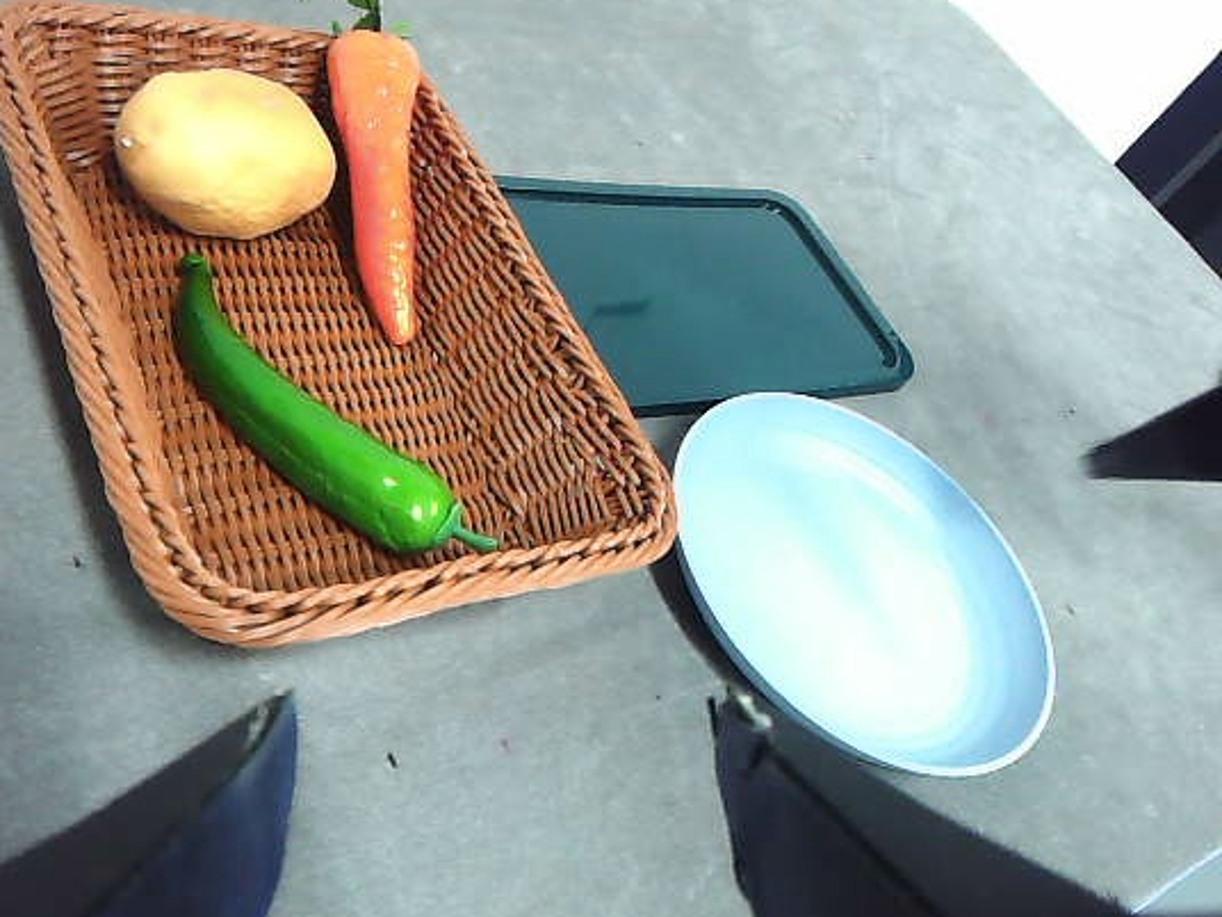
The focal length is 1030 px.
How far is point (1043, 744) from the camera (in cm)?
47.6
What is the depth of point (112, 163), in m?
0.438
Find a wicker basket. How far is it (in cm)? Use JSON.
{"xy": [103, 423], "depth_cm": 31.2}
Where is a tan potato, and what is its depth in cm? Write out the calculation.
Position in the image: (226, 151)
Endpoints: (117, 153), (333, 153)
Apparent span = 333 − 117 = 216 px
Real span ≈ 8.3 cm
Depth = focal length × real span ÷ apparent span = 1030 × 8.3 ÷ 216 = 39.6 cm
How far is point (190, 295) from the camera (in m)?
0.394
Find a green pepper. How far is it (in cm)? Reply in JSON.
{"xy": [313, 432], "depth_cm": 35.7}
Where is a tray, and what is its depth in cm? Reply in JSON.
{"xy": [701, 293], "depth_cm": 57.5}
